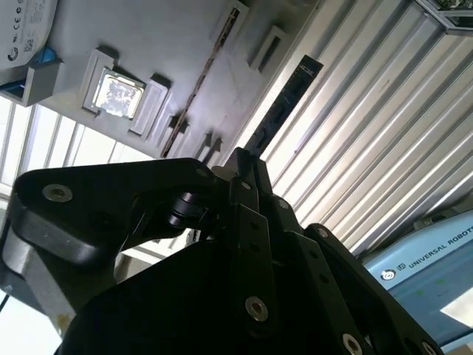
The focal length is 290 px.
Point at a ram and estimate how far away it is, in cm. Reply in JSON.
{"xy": [284, 103], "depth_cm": 14.1}
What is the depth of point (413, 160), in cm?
30.2
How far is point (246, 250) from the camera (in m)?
0.08
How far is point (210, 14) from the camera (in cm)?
22.6
